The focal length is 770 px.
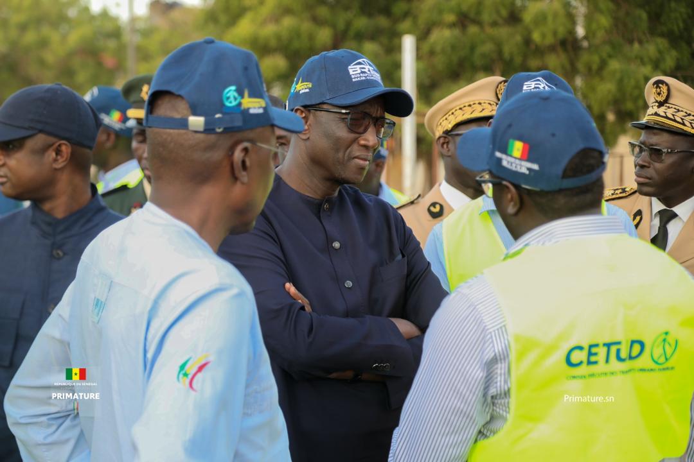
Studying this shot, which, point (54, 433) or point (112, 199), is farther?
point (112, 199)

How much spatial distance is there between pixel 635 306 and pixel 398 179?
507 inches

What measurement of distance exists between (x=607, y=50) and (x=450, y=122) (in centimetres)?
753

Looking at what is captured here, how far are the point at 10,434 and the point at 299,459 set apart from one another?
1504 mm

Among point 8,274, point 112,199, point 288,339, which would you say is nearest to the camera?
point 288,339

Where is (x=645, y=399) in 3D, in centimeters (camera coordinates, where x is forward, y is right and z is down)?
(213, 82, 46)

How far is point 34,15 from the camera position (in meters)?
33.2

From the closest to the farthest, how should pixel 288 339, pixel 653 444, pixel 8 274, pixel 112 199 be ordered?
pixel 653 444 < pixel 288 339 < pixel 8 274 < pixel 112 199

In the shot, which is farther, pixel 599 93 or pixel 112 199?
pixel 599 93

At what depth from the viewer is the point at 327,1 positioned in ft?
52.8

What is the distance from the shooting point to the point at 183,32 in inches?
1133

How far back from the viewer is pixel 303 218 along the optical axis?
3203 mm

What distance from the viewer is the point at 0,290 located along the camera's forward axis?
11.9 feet

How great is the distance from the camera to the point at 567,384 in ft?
6.71

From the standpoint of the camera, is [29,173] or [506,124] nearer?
[506,124]

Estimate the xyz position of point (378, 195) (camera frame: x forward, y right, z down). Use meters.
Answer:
(6.98, 0.28, -0.32)

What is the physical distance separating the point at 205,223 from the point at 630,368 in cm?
120

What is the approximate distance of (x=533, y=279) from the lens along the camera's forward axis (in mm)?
2098

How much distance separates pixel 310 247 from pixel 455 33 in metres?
11.7

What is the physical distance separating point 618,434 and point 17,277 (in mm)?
2780

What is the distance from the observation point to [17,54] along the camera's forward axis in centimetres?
3322

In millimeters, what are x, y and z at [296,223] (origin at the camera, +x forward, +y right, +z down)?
(3189, -208, -30)

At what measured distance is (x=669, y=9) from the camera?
797 cm
